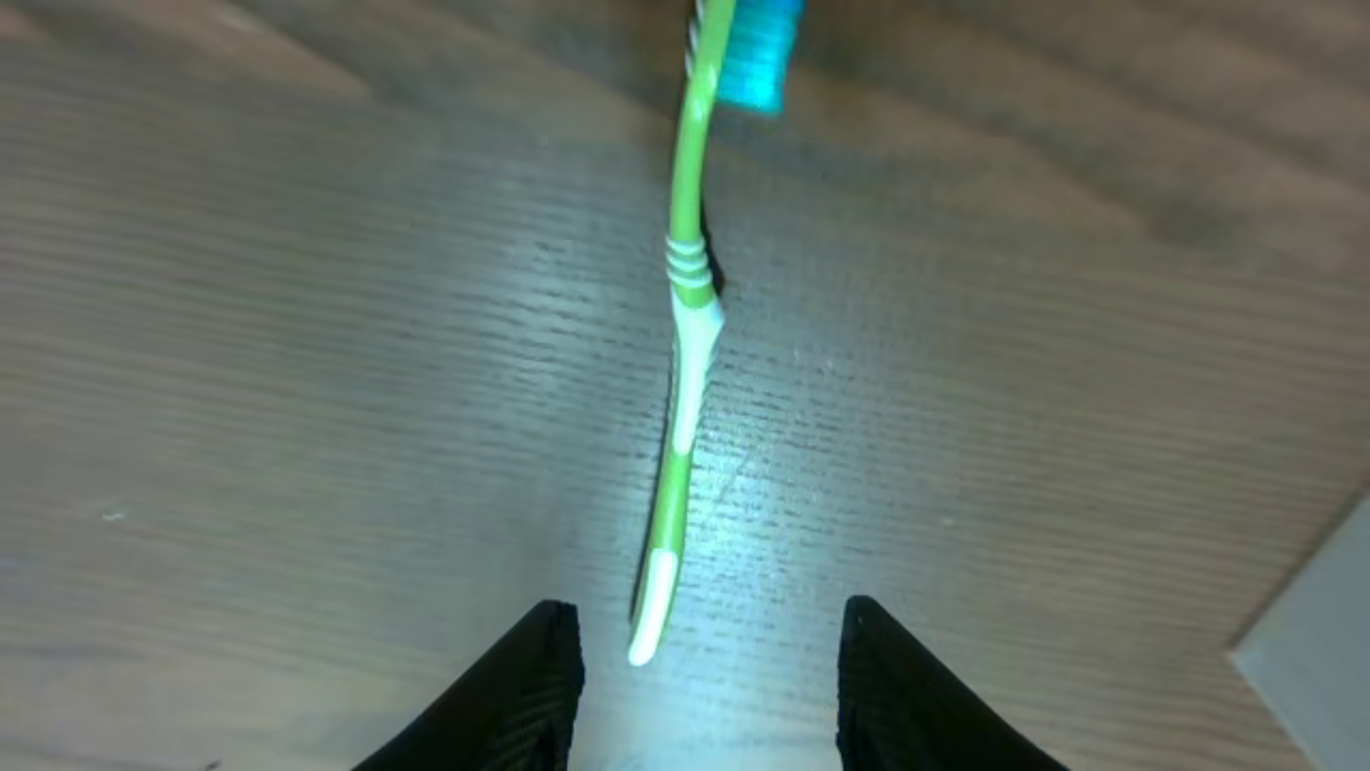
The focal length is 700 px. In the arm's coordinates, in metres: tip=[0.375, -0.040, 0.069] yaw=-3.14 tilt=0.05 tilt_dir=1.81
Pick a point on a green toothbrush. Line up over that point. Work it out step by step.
Green toothbrush: pixel (743, 31)
Spot straight below the gripper: (683, 392)
Error right in the image ≈ 0.010 m
Error up in the image ≈ 0.072 m
Image right, in the arm's axes = (cos(yaw), sin(yaw)) = (cos(-3.14), sin(-3.14)) = (-1.000, -0.002)
Image up, in the arm's axes = (-sin(yaw), cos(yaw)) = (0.002, -1.000)
Move = error right × image right + error up × image up = 0.010 × (-1.000, -0.002) + 0.072 × (0.002, -1.000) = (-0.010, -0.072) m
Goal = tip + move = (0.375, -0.040) + (-0.010, -0.072) = (0.365, -0.112) m
Length of the move = √((-0.010)² + (-0.072)²) = 0.073 m
Lined up before the move (within 0.02 m)? 0.073 ≥ 0.02, so no
